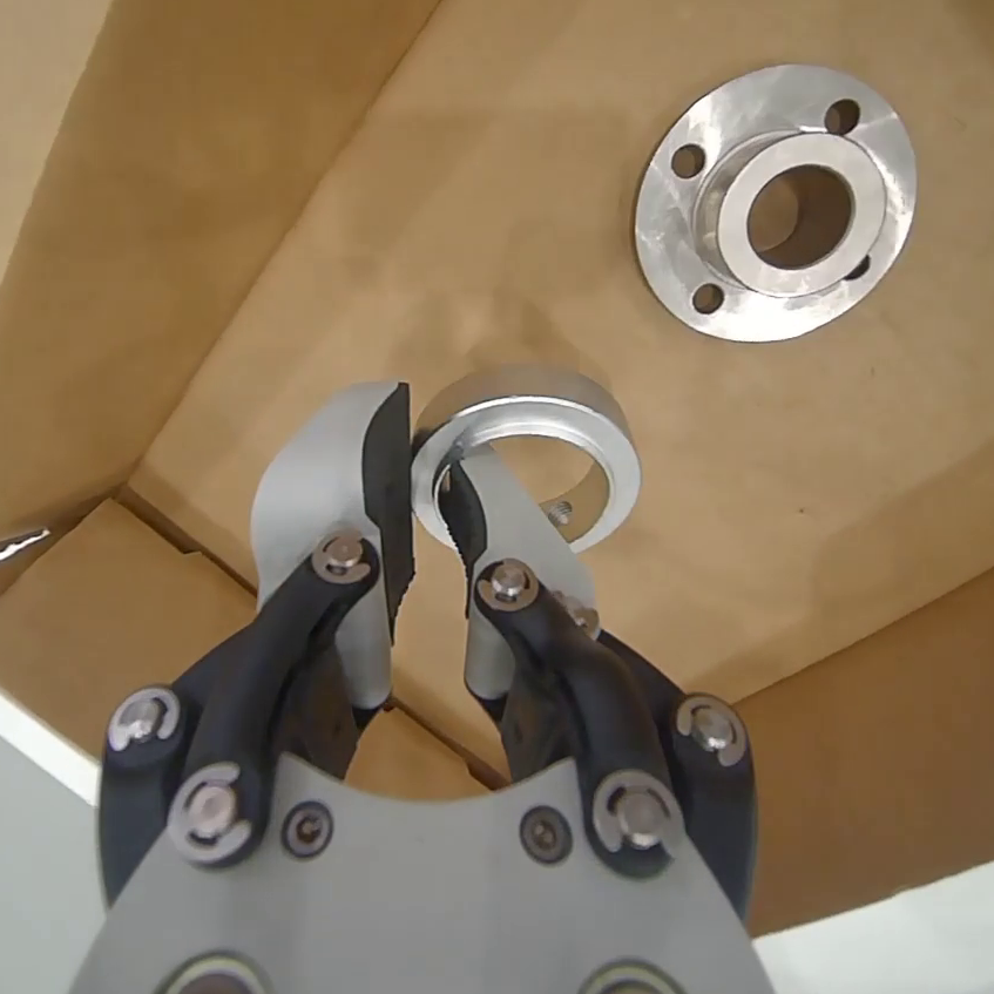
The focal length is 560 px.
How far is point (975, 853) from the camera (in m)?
0.110
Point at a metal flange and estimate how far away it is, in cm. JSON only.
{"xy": [797, 244], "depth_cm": 11.7}
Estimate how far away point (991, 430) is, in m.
0.130
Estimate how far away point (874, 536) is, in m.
0.148
